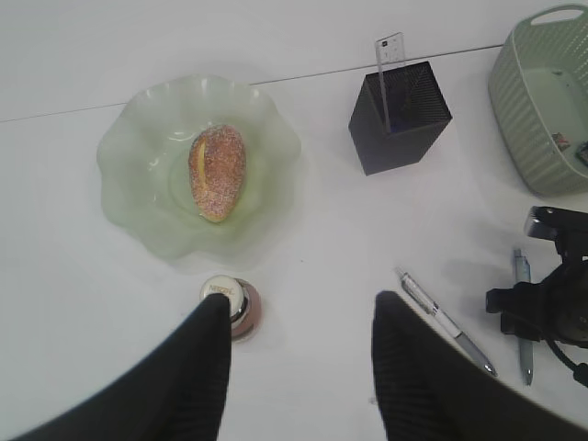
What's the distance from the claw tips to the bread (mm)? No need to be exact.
~383 mm
